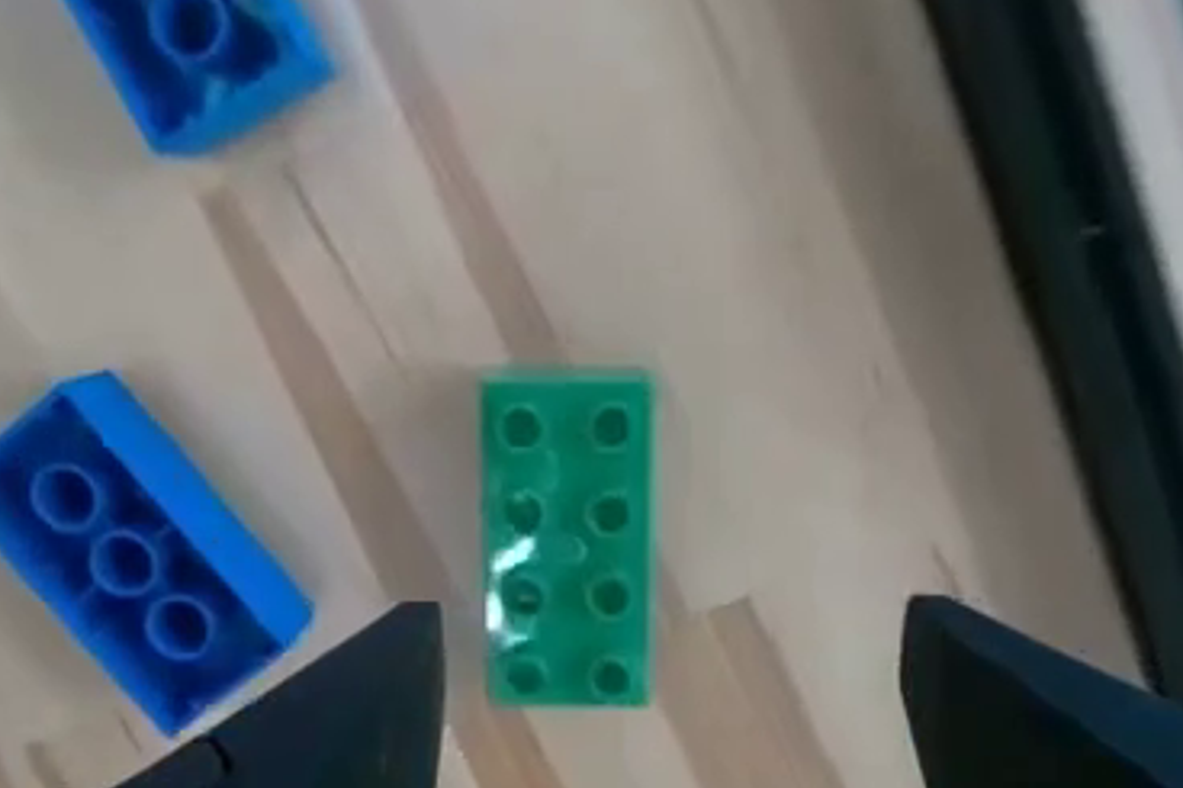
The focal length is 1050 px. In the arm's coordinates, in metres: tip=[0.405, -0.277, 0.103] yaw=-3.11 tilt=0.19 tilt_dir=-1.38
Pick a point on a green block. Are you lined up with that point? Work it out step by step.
Green block: at (570, 519)
Going straight down, the gripper lands at: (657, 487)
Error right in the picture ≈ -0.016 m
Error up in the picture ≈ -0.006 m
Picture right, in the arm's axes = (cos(yaw), sin(yaw)) = (cos(-3.11), sin(-3.11)) = (-1.000, -0.032)
Picture up, in the arm's axes = (-sin(yaw), cos(yaw)) = (0.032, -1.000)
Move = error right × picture right + error up × picture up = -0.016 × (-1.000, -0.032) + (-0.006) × (0.032, -1.000) = (0.016, 0.007) m
New position = tip + move = (0.405, -0.277) + (0.016, 0.007) = (0.421, -0.270) m
Length of the move = √(0.016² + 0.007²) = 0.017 m
Lined up (within 0.02 m)? 0.017 < 0.02, so yes
